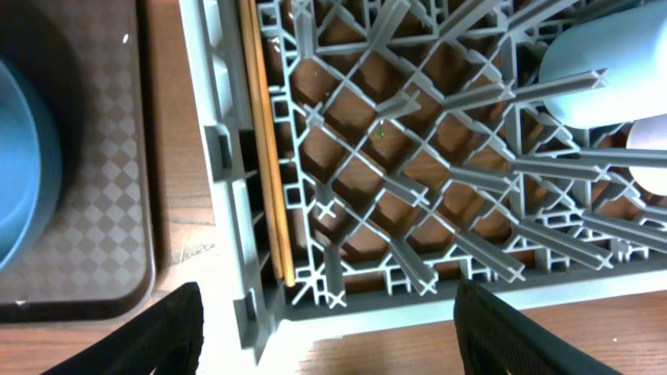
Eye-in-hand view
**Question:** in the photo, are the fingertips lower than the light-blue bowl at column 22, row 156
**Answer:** yes

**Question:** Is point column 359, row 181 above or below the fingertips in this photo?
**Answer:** above

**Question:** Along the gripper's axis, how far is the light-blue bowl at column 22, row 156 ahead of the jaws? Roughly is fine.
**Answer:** 174 millimetres

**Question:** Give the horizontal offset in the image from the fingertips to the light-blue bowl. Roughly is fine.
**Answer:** left by 242 millimetres

